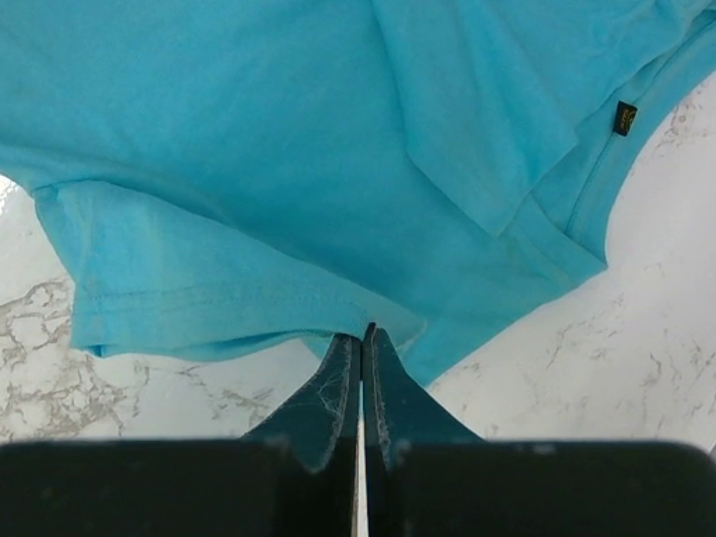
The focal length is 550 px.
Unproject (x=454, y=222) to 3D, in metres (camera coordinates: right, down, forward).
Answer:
(0.051, -0.024, 0.287)

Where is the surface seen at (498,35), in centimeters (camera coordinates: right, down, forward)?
(7.0, -11.6, 26.7)

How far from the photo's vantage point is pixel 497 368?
30.7 centimetres

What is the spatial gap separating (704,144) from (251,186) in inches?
10.32

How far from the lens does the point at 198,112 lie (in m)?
0.262

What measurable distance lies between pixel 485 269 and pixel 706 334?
157 mm

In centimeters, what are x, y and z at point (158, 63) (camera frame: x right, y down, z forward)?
(-9.4, -9.6, 25.6)

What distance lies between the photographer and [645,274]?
317 mm

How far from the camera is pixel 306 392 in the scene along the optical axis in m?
0.100

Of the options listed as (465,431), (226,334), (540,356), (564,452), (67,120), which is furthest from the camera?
(540,356)

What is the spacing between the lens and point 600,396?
32.2 cm

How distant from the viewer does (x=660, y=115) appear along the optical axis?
0.988ft

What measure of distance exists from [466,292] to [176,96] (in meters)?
0.176

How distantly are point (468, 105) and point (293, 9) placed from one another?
0.319 ft

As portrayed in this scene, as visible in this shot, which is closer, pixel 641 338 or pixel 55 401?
pixel 55 401

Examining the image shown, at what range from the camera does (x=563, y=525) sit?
0.100 ft

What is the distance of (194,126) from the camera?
26.2cm

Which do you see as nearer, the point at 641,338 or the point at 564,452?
the point at 564,452

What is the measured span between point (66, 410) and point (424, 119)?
227mm

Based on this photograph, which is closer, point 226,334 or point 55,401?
point 226,334

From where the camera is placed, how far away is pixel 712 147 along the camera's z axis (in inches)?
12.41

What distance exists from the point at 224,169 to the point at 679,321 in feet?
0.915

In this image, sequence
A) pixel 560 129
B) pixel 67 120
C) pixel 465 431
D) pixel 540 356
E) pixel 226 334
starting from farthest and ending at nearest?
pixel 540 356
pixel 560 129
pixel 67 120
pixel 226 334
pixel 465 431
